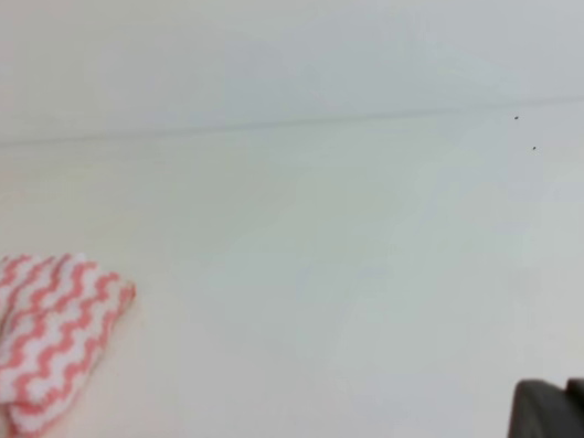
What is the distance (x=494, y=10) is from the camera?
0.532m

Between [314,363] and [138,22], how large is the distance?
312 millimetres

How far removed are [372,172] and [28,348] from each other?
27.5 centimetres

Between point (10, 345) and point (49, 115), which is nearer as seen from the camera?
point (10, 345)

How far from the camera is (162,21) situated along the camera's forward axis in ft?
1.707

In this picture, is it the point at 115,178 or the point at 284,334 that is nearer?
the point at 284,334

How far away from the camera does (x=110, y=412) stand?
322 mm

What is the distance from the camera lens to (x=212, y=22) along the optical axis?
52.3 centimetres

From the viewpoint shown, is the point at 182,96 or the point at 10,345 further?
the point at 182,96

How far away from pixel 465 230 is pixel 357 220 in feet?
0.230

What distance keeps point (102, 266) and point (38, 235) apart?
0.211 feet

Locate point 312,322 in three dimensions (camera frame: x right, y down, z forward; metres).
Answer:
(0.012, 0.057, 0.369)

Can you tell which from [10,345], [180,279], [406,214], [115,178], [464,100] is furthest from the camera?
[464,100]

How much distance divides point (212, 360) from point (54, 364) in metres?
0.078

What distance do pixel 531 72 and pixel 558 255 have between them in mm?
212

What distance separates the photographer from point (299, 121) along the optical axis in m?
0.575

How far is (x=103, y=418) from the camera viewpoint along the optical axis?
319mm

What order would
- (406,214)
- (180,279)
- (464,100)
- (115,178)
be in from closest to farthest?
(180,279), (406,214), (115,178), (464,100)

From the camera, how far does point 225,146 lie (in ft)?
1.798

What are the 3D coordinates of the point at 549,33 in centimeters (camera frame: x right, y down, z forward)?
(20.3, -14.6, 54.6)

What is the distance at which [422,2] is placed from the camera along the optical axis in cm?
52.4

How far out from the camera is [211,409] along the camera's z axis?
0.320 metres

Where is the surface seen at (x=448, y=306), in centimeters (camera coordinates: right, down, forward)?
(8.8, 4.9, 37.6)
